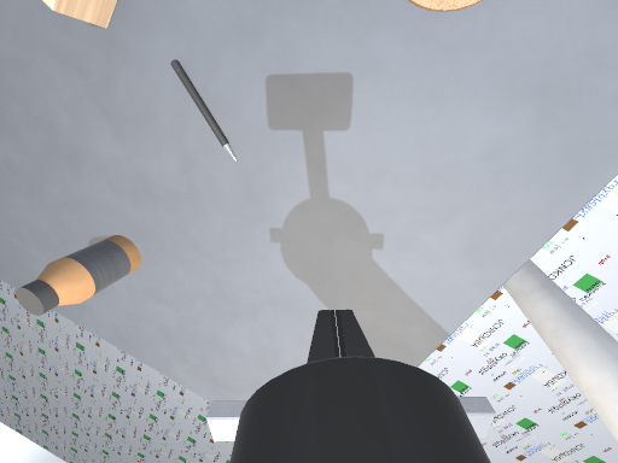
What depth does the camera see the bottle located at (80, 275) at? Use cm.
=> 26.0
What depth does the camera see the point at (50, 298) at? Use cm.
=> 24.2
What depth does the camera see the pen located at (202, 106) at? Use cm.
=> 22.9
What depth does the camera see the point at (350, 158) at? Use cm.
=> 22.1
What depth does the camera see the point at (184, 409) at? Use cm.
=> 201.9
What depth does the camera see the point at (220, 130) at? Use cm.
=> 23.5
